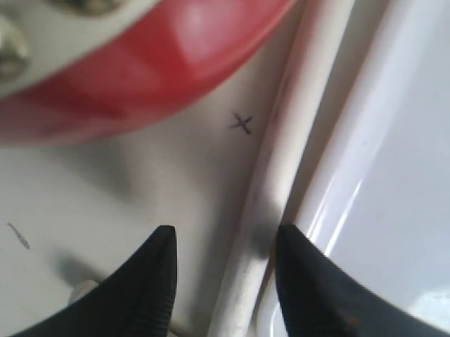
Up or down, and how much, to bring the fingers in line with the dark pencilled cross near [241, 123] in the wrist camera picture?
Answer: Up by 4 cm.
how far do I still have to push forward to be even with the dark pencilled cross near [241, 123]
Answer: 3 cm.
